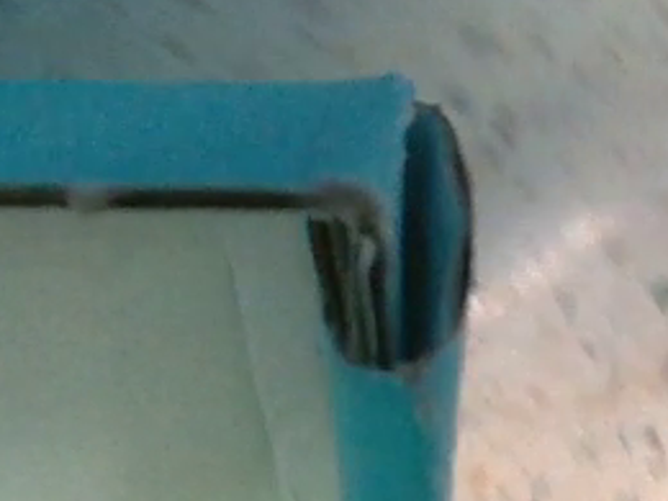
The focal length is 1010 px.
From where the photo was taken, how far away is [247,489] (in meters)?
0.118

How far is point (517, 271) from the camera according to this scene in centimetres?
11.0

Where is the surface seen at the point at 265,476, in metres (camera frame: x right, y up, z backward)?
(-0.008, -0.026, -0.117)

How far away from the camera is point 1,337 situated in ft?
0.359

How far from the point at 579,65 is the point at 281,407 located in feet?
0.161

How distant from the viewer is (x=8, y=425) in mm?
114

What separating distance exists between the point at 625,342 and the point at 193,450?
0.051m

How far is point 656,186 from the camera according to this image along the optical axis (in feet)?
0.353

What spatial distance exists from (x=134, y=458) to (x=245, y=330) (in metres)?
0.021

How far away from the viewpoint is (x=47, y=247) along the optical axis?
10.6 cm

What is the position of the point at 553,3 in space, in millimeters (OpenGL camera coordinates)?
(22, 24, -100)

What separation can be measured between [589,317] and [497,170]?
0.069 feet

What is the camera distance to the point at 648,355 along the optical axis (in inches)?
4.55

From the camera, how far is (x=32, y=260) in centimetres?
10.6

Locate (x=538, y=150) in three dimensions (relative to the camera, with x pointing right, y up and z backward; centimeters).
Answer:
(2.2, 1.0, -10.5)

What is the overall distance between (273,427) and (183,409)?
1.0 centimetres

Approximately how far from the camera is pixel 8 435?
11.4cm

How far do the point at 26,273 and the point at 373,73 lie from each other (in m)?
0.041
